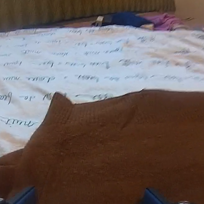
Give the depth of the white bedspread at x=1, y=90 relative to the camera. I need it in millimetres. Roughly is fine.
It's about 330 mm away.
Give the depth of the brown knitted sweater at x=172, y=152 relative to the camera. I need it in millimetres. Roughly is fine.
It's about 205 mm away.
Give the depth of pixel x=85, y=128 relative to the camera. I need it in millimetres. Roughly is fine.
It's about 231 mm away.
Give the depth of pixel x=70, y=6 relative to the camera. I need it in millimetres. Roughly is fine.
It's about 1245 mm away.
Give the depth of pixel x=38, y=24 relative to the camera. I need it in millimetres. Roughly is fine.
It's about 1132 mm away.
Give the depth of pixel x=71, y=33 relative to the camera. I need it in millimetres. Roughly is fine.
It's about 591 mm away.
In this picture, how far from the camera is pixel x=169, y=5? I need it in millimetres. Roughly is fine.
It's roughly 2010 mm from the lens.
